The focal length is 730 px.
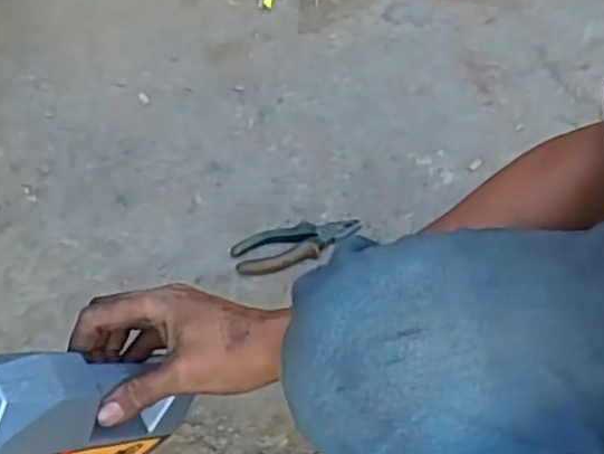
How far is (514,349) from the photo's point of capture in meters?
0.294

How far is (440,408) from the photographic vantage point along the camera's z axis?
0.279 metres

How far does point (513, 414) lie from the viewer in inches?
11.38

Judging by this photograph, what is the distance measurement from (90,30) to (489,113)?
625 millimetres

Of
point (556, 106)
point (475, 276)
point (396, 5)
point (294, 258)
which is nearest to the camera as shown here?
point (475, 276)

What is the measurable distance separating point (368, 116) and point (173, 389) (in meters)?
0.603

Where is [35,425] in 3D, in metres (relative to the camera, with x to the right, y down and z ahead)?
(-0.153, 0.114, 0.410)

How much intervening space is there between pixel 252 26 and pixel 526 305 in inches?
36.06

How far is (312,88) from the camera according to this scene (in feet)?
3.360

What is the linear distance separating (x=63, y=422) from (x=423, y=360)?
0.258 m

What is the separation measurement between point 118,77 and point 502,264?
2.857 ft

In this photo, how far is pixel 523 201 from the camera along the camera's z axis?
49.0 centimetres

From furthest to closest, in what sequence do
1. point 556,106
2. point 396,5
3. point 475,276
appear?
point 396,5 → point 556,106 → point 475,276

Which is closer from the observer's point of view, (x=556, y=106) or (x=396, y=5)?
(x=556, y=106)

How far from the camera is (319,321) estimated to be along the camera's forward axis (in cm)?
30.8

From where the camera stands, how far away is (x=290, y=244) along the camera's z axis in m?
0.862

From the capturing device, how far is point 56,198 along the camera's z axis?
0.943 metres

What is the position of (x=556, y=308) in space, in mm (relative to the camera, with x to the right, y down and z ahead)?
(111, 35, 319)

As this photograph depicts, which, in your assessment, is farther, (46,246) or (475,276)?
(46,246)

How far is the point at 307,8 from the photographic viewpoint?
1.152 m

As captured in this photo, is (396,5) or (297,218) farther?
(396,5)

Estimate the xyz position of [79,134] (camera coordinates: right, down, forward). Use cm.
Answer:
(-30.8, -12.8, 100.4)

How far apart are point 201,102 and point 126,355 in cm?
57.4
